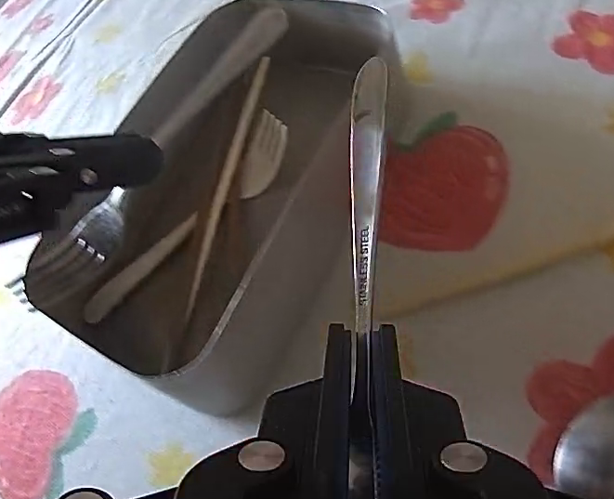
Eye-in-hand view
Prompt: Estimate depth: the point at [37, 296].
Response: 256 millimetres

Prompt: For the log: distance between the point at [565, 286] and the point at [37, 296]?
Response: 242 millimetres

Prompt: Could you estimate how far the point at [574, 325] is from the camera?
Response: 216 millimetres

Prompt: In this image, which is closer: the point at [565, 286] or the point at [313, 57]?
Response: the point at [565, 286]

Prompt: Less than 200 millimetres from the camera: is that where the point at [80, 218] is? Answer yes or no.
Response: no

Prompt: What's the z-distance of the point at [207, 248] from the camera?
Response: 288 millimetres

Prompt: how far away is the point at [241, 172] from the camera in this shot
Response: 305 millimetres

